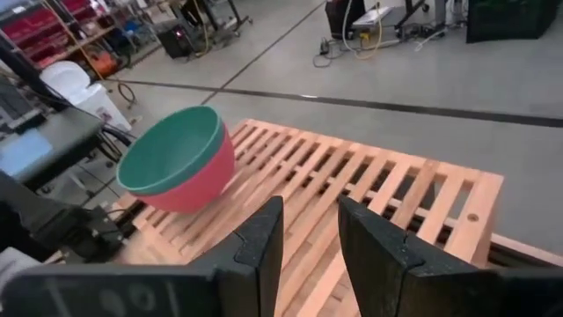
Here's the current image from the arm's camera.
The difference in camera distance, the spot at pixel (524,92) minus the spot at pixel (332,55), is -1.17 m.
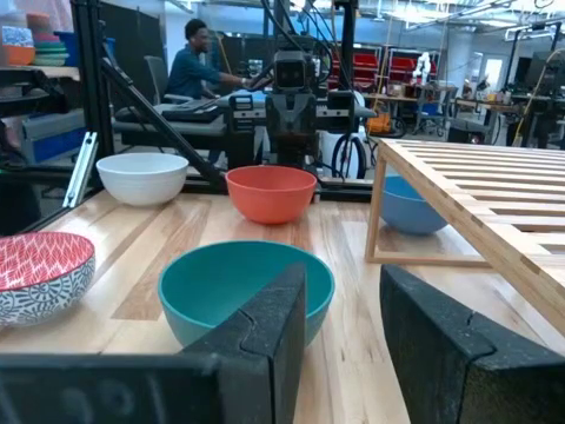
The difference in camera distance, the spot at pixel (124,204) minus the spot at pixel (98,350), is 0.34 m.
